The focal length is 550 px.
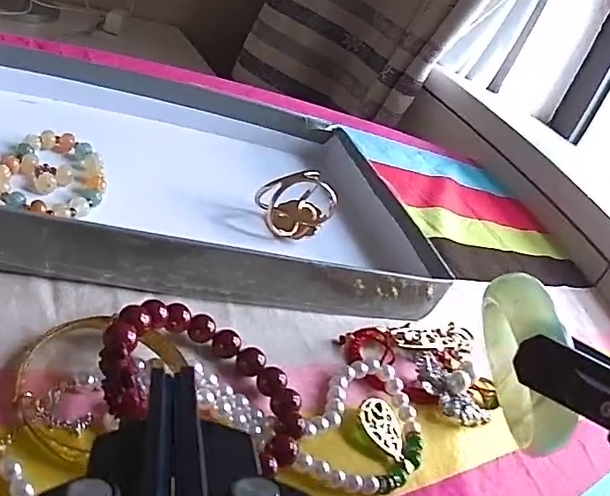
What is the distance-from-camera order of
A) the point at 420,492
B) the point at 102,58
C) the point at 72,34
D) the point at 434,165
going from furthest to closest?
1. the point at 72,34
2. the point at 434,165
3. the point at 102,58
4. the point at 420,492

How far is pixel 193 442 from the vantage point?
0.301 feet

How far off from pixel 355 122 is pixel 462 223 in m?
0.160

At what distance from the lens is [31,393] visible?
15.6 centimetres

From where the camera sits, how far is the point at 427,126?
79.4cm

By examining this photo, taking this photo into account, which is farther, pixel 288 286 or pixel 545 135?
pixel 545 135

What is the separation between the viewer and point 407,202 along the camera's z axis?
1.482 ft

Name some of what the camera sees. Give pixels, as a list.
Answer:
- gold bangle [70, 360]
- dark red bead bracelet [220, 369]
- white pearl strand [316, 465]

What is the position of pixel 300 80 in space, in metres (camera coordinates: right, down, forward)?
(0.000, -0.288, 0.915)

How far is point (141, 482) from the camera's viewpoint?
0.080 m

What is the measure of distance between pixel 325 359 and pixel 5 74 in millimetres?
249

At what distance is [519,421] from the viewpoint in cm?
19.1

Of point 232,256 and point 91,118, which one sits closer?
point 232,256

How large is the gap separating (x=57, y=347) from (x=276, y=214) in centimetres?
15.8

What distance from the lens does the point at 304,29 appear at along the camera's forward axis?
880mm

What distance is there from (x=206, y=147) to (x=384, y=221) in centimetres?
12.5

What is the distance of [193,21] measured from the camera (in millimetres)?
1108

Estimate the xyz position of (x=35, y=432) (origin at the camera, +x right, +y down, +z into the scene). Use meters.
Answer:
(-0.081, 0.058, 0.146)
